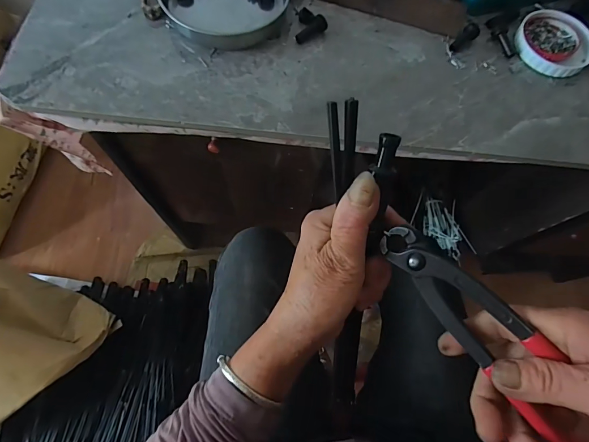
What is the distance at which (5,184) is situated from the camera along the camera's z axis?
1.07m

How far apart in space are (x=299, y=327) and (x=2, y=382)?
0.81 m

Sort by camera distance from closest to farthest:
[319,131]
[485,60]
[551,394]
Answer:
[551,394], [319,131], [485,60]

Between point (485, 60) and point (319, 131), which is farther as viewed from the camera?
point (485, 60)

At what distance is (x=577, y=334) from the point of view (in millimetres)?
187

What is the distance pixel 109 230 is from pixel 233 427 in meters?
1.05

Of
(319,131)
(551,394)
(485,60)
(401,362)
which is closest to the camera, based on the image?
(551,394)

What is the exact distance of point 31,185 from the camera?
1157mm

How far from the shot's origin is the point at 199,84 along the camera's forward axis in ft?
1.25

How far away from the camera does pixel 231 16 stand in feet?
1.35

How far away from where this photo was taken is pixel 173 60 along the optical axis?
0.39 m

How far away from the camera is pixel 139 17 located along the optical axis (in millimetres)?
407

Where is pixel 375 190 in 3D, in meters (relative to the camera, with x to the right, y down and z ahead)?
(0.050, -0.019, 0.217)

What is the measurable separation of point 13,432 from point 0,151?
2.445 feet

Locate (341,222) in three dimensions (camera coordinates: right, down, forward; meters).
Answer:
(0.030, 0.001, 0.226)

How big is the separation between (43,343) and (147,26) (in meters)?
0.74

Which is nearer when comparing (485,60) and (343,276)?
(343,276)

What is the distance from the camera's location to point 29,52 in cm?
38.4

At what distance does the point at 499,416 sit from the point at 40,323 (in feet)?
3.15

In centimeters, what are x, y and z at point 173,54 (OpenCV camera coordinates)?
(-13.0, -18.0, 39.2)

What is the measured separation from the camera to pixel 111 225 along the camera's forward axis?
3.738 ft

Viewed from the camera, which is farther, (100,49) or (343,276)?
(100,49)

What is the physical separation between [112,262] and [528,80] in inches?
43.34
